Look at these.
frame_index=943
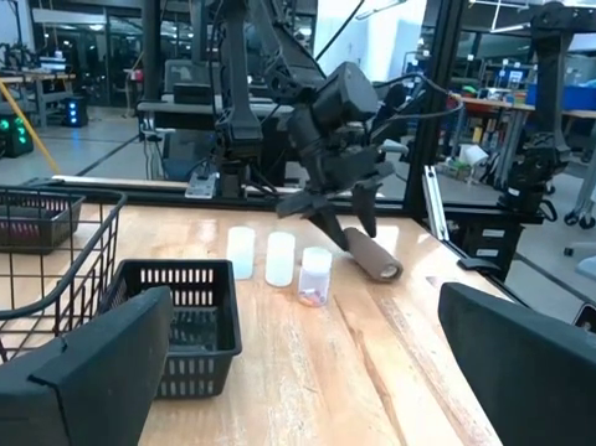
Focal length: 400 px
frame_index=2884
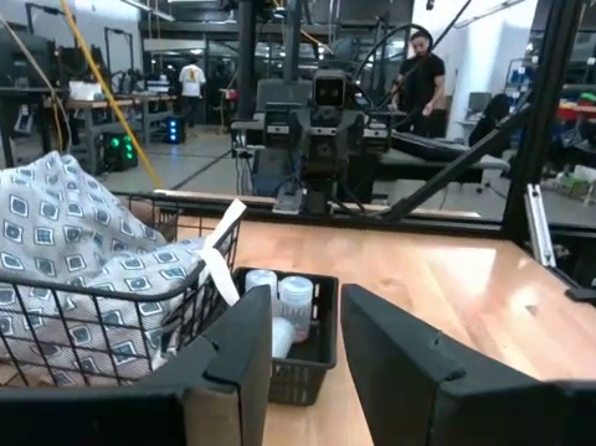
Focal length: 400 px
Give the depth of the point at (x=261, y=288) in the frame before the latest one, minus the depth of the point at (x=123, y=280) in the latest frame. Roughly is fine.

0.16m.

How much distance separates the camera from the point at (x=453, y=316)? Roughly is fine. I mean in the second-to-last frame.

0.10m.

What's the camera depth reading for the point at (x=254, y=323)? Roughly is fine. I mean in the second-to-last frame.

0.41m.

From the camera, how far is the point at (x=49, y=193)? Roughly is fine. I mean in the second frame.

0.38m.

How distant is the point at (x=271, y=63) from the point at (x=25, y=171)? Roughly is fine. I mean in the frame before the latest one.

3.55m.

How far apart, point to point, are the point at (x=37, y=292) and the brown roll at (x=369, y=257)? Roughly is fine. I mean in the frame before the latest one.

0.40m.

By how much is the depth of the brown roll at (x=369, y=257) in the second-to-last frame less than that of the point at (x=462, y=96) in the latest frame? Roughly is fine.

4.18m.

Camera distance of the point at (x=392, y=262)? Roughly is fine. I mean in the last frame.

0.63m.

